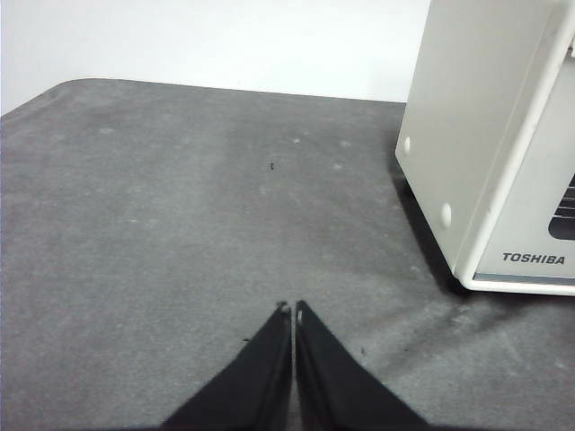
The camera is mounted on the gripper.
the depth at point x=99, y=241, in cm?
about 31.8 cm
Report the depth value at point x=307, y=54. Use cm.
about 63.3 cm
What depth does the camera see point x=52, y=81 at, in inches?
about 25.8 in
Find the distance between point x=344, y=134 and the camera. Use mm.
about 545 mm
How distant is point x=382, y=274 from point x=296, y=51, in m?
about 0.440 m
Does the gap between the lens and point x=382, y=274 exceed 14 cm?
yes
